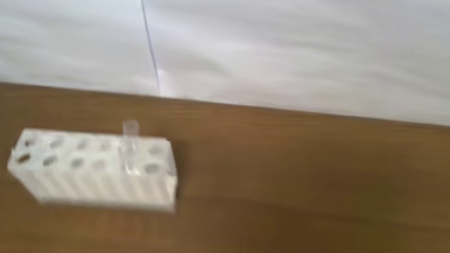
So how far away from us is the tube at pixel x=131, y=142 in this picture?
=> about 44.3cm
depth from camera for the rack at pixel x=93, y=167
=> about 43.4cm
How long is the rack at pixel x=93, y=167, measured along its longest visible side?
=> about 19.1cm
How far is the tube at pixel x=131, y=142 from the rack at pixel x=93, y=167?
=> about 5.0cm
